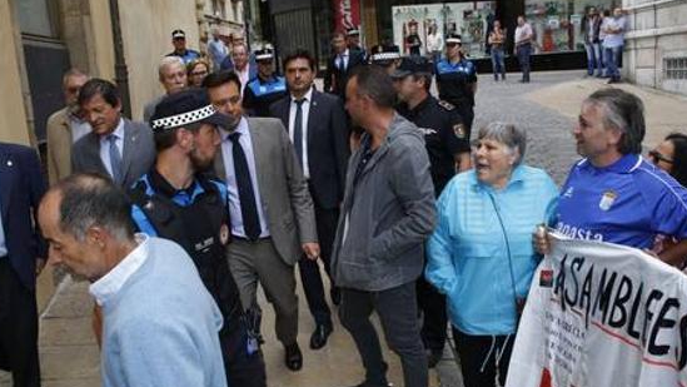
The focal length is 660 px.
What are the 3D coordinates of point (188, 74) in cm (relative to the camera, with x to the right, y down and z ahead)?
(-176, -135, 753)

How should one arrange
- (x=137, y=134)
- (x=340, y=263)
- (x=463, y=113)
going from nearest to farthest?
(x=340, y=263) < (x=137, y=134) < (x=463, y=113)

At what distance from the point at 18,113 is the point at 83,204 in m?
4.44

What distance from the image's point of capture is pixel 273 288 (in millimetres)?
4195

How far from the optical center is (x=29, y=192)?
13.3ft

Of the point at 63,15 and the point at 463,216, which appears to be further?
the point at 63,15

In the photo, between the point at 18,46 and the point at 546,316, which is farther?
the point at 18,46

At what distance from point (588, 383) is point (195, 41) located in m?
18.0

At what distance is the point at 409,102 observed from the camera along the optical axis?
211 inches

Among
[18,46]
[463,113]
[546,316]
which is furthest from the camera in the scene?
[463,113]

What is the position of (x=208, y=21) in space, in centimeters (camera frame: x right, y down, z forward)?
(-488, -617, 2401)

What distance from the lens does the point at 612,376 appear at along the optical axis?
2.35m

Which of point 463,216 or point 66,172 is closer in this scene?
point 463,216

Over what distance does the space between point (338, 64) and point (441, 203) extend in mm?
6671

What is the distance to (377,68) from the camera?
3613mm

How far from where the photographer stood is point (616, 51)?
650 inches

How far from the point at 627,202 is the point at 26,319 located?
352 cm

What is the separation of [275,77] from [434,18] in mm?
18102

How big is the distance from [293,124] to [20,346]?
2.59 meters

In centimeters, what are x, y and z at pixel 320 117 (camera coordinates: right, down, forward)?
(-18, -60, 522)

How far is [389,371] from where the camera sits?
4.58 metres

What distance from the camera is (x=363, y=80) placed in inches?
136

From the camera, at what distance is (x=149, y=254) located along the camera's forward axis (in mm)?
1953
